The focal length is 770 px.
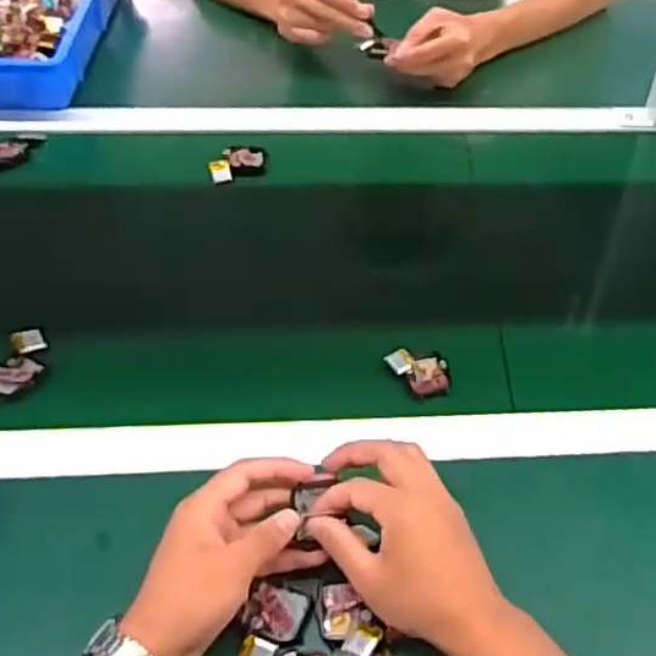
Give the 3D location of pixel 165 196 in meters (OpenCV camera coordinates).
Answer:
(-0.256, -0.211, 1.292)

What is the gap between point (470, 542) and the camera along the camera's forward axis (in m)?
0.459

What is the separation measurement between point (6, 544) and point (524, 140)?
0.686 m

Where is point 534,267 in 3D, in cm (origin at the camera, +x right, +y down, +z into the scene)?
(34.6, -10.2, 125.4)

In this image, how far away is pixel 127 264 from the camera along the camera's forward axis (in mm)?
1315

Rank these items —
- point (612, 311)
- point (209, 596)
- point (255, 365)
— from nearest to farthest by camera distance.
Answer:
point (209, 596), point (255, 365), point (612, 311)

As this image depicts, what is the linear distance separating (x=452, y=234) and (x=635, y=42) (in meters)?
0.449

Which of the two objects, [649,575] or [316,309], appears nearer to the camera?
[649,575]

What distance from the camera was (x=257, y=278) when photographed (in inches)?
54.82

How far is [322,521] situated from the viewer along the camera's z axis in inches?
18.88

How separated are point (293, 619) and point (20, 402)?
0.288m

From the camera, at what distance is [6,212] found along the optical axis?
3.996ft

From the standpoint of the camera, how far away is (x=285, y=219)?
4.491 ft

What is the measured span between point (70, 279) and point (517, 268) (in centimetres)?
72.1

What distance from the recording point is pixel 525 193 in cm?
123.2

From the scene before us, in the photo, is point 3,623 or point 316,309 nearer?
point 3,623

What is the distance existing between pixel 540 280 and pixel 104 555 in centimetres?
88.6

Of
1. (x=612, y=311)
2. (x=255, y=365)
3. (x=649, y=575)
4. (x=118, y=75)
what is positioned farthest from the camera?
(x=612, y=311)

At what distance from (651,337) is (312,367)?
0.732m

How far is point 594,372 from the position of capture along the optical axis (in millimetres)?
1227

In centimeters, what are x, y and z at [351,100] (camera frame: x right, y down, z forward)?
(3.4, -29.2, 100.3)

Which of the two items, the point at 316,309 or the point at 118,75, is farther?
the point at 316,309

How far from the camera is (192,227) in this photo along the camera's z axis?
133.3cm
